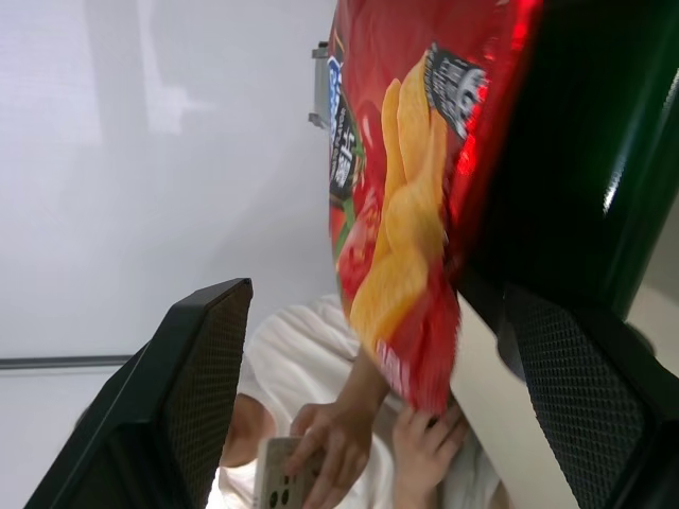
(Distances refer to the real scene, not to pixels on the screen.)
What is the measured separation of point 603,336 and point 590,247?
22 millimetres

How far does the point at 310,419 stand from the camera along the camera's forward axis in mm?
568

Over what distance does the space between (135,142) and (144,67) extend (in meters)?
0.149

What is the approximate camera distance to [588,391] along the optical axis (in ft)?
0.228

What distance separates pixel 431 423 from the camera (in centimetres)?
53.7

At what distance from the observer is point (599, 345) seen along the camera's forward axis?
0.068m

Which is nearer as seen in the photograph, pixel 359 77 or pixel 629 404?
pixel 629 404

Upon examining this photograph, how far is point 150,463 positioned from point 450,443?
1.750ft

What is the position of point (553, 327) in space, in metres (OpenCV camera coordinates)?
(0.040, 0.013, 0.078)

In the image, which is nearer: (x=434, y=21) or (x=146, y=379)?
(x=146, y=379)

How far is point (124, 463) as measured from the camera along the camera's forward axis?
59 millimetres

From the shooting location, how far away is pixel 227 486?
0.776 meters

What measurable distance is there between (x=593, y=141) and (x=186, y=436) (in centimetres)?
8.9

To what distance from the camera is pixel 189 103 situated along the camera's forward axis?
0.845m

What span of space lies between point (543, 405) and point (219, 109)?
887 millimetres

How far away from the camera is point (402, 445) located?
55.3 centimetres

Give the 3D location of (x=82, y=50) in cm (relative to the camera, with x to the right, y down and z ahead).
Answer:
(-48.9, -39.4, 78.9)

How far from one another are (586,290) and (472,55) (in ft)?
0.172

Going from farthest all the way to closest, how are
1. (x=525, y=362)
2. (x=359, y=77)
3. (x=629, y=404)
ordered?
(x=359, y=77) → (x=525, y=362) → (x=629, y=404)

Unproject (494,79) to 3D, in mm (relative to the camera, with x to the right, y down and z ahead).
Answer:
(26, -30, 71)

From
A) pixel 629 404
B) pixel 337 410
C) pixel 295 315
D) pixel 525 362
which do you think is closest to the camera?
pixel 629 404

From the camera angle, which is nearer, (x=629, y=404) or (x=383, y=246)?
(x=629, y=404)

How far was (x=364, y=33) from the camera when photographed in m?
0.139
